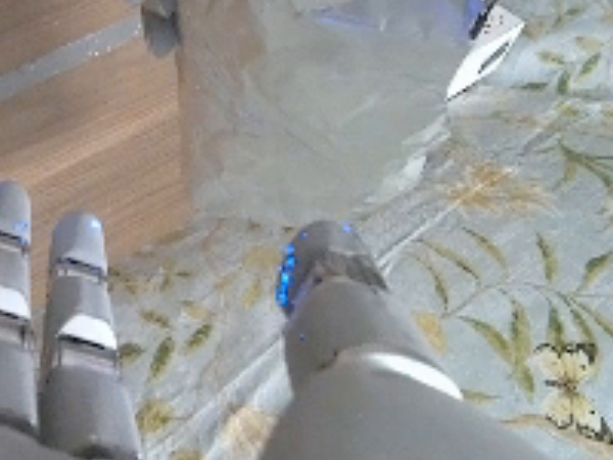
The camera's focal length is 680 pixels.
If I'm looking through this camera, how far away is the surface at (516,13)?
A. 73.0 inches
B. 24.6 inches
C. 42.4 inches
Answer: C
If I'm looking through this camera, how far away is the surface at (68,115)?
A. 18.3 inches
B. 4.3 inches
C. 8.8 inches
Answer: A
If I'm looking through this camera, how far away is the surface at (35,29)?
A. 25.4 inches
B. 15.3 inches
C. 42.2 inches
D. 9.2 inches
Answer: B
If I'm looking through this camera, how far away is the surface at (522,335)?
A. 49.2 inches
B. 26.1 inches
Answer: B
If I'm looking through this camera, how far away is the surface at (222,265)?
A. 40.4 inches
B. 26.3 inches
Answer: B
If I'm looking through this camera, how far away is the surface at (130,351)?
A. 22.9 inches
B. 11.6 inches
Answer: A
